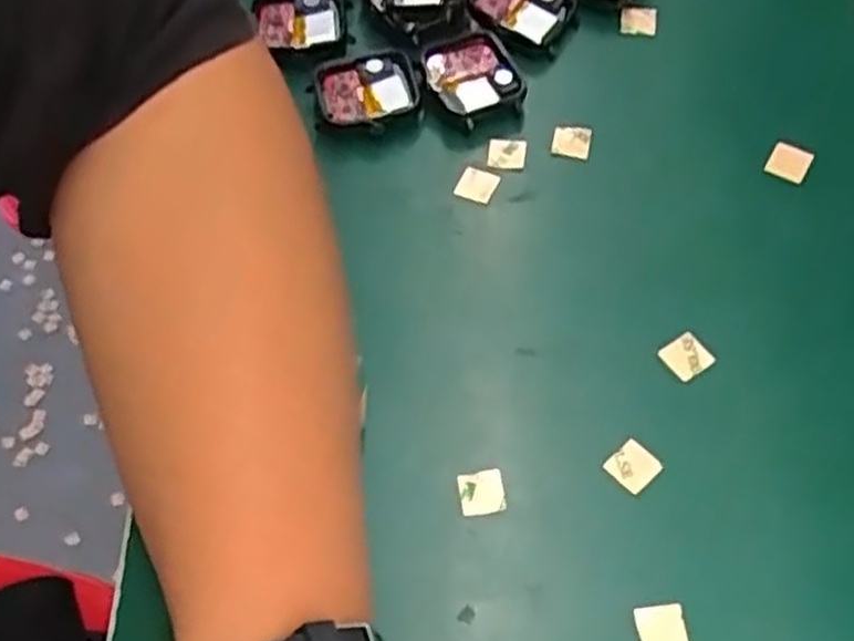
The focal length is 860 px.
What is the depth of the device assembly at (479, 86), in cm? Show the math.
Edges: (429, 93), (515, 66)
Real size ≈ 3.9 cm
Apparent size = √((515 − 429)² + (93 − 66)²) = 90 px
Depth = focal length × real size / apparent size = 860 × 3.9 / 90 = 37.3 cm
